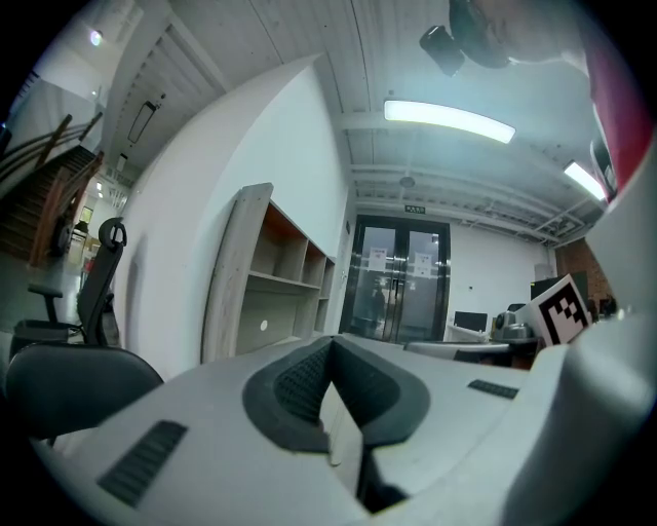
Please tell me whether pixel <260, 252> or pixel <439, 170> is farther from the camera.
Pixel <439, 170>
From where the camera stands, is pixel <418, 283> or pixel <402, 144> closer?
Pixel <402, 144>
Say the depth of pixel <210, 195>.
0.34m
